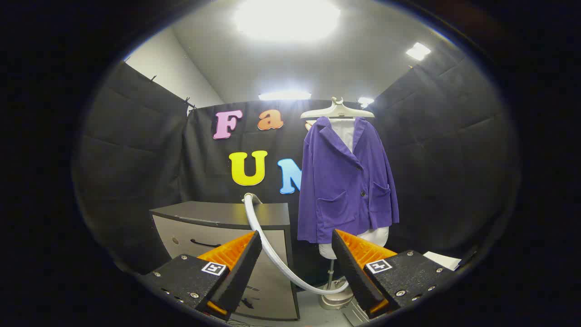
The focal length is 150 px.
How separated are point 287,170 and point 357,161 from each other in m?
0.68

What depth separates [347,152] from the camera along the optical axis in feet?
1.91

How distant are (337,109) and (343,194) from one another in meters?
0.48

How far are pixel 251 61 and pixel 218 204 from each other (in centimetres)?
238.7

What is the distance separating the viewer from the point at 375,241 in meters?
0.50

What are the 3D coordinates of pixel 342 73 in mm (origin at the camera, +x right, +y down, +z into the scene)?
(870, -2010, 2065)

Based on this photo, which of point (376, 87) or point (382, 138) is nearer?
point (382, 138)

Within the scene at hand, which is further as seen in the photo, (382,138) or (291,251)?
(382,138)

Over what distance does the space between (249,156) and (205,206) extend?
70.9 cm

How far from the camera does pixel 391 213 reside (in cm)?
54.1

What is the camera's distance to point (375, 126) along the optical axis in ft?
4.09

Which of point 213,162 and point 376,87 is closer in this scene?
point 213,162

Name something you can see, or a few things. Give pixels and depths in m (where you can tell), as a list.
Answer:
- pale cream hanger (337,111)
- white mannequin torso (378,236): 0.505 m
- white hose (270,251)
- purple jacket (347,181): 0.585 m
- cabinet (225,237): 0.359 m

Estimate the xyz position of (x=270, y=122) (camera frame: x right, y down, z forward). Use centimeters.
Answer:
(-21.6, -48.7, 126.9)

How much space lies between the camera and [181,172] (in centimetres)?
100.5

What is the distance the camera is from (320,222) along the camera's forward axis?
1.774ft

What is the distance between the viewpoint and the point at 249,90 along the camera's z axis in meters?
2.56

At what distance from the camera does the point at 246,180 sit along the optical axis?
45.01 inches
